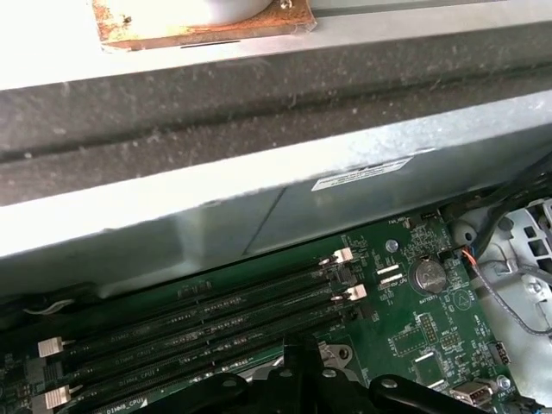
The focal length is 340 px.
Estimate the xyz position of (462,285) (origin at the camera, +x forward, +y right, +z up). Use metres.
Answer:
(0.212, 0.117, -0.047)

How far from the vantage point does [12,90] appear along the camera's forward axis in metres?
0.037

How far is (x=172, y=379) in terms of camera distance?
0.163 m

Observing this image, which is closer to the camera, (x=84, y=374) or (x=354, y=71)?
(x=354, y=71)

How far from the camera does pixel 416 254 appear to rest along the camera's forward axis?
21.2 centimetres

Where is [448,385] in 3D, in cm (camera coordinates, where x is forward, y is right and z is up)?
(19.1, 9.8, -9.9)

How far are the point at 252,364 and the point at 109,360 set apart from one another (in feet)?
0.225

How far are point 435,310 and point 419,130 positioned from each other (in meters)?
0.185

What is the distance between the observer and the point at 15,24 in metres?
0.224

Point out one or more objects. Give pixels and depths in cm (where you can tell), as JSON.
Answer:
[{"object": "case wall", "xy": [260, 198]}, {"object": "coin battery", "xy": [426, 277], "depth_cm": 20.2}]

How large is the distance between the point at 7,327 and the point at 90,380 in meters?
0.045

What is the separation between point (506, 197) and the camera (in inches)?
9.69

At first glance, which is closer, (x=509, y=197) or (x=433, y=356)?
(x=433, y=356)

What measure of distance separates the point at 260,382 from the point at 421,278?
134mm

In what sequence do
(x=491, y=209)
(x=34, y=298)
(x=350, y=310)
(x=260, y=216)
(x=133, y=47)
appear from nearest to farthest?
(x=260, y=216) → (x=34, y=298) → (x=350, y=310) → (x=133, y=47) → (x=491, y=209)

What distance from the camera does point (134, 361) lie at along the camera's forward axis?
0.532 feet

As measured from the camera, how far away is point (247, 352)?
0.173 meters

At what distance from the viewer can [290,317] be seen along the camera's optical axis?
18.2cm
